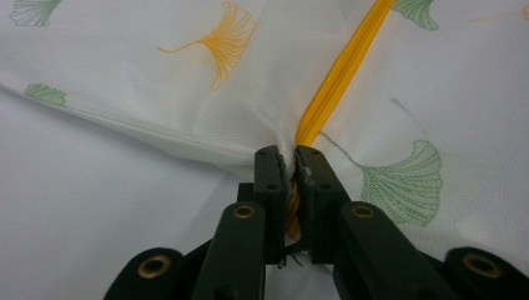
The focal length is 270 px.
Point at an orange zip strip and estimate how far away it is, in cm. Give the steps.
Pixel: (330, 88)
Endpoints: (333, 65), (352, 77)
Size in pixels = sqrt((352 - 333)**2 + (77 - 65)**2) = 22 px
Physical size ~ 1.2 cm
Distance = focal length * physical size / size in pixels = 270 * 1.2 / 22 = 14.7 cm
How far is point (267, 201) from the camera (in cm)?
7.5
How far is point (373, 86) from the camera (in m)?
0.146
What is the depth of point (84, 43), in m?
0.173
